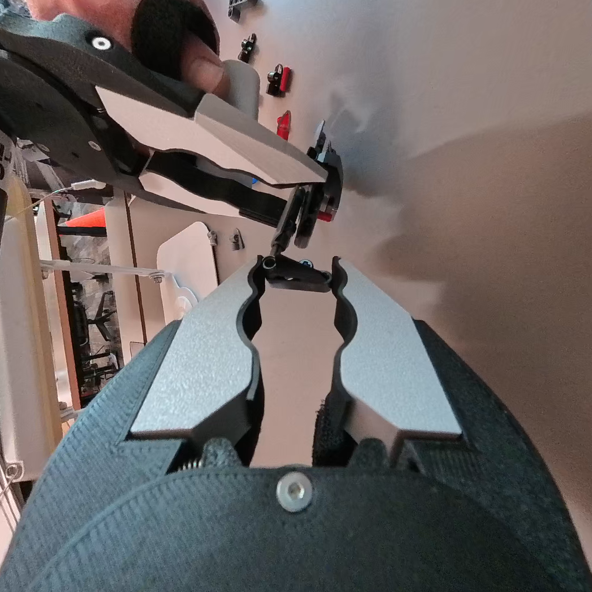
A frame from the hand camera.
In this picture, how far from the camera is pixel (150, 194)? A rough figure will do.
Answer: 18 centimetres.
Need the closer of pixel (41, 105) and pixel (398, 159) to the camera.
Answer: Pixel (41, 105).
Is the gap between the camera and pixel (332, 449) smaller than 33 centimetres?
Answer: Yes.
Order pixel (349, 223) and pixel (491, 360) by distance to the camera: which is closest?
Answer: Pixel (491, 360).
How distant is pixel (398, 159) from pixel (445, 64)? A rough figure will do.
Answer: 5 centimetres.
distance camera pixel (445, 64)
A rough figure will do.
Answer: 15 centimetres.
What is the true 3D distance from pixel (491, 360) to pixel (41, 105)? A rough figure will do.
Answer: 24 centimetres.
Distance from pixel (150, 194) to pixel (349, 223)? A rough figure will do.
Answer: 13 centimetres.
